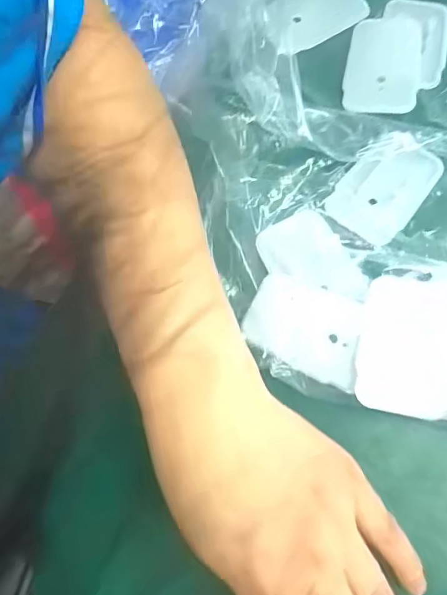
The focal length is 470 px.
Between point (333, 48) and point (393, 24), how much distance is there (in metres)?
0.041

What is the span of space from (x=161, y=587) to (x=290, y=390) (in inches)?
4.59

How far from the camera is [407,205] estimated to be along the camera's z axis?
0.274m

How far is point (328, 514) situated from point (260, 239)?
0.487 ft

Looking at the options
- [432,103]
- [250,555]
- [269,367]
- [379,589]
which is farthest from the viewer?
[432,103]

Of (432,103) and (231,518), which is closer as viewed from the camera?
(231,518)

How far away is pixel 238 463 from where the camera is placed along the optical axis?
183mm

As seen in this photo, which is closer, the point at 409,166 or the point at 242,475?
the point at 242,475

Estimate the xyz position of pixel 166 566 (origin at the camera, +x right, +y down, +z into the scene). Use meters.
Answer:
(-0.029, 0.136, 0.237)

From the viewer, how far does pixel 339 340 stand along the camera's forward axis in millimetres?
248

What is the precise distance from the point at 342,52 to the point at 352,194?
0.107 meters

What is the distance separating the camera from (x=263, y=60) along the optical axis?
0.832 feet

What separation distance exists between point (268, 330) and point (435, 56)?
21.1 centimetres

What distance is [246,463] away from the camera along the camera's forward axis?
0.602 feet

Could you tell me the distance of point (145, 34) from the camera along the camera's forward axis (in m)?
0.560

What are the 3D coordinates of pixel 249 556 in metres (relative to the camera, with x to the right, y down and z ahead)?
(0.009, 0.093, 0.170)

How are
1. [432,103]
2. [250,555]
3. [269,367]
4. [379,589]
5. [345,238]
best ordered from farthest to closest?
1. [432,103]
2. [345,238]
3. [269,367]
4. [379,589]
5. [250,555]

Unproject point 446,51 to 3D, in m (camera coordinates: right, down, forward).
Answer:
(0.144, -0.159, 0.303)

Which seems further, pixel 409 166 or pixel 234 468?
pixel 409 166

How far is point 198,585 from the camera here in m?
0.236

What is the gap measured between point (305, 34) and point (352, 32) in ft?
0.101

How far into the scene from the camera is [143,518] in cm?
24.3

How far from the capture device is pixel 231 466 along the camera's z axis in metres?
0.182
